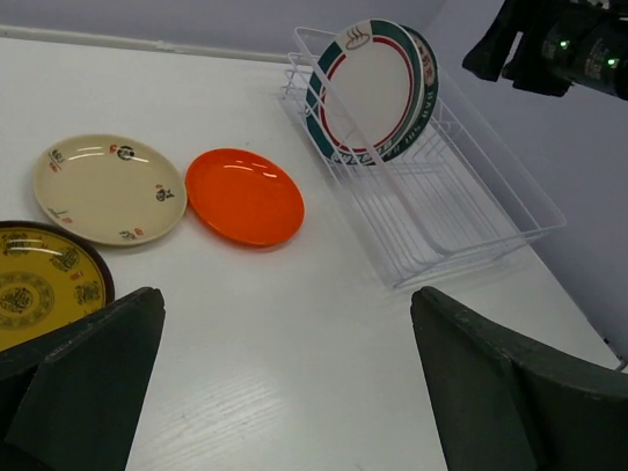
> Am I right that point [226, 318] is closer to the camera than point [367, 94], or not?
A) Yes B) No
A)
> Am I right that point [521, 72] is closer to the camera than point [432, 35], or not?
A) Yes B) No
A)
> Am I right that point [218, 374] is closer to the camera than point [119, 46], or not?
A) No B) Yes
B)
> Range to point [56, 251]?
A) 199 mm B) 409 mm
B)
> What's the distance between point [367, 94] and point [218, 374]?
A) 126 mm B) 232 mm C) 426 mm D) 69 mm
C)
